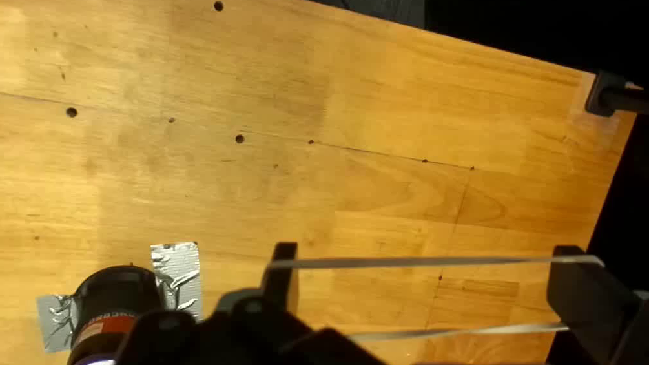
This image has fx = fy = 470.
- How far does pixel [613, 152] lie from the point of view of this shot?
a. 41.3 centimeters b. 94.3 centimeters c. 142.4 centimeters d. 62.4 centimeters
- d.
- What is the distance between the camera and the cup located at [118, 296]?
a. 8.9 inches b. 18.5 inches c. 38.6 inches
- b.
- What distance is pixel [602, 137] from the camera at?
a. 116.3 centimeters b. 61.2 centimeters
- b.
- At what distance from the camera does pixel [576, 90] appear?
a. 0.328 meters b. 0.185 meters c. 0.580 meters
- c.
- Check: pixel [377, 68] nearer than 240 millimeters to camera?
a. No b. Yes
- a.
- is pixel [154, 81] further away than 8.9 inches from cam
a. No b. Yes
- b.
